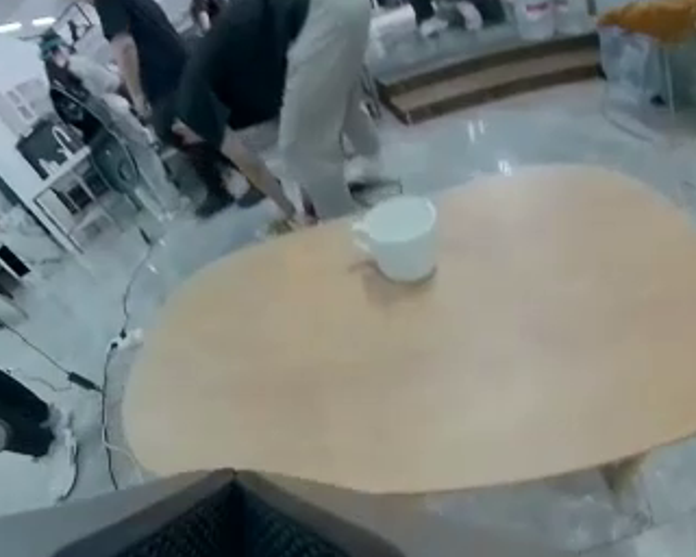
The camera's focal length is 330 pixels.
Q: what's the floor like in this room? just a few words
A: shiny grey tiles
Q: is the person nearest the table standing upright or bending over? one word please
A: bending
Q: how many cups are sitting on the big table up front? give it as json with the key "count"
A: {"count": 1}
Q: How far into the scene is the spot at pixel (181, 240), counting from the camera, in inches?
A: 79.2 in
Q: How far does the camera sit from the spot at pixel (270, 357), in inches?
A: 20.5 in
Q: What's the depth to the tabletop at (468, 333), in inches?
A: 18.5 in
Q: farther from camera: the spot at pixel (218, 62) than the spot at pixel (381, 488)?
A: yep
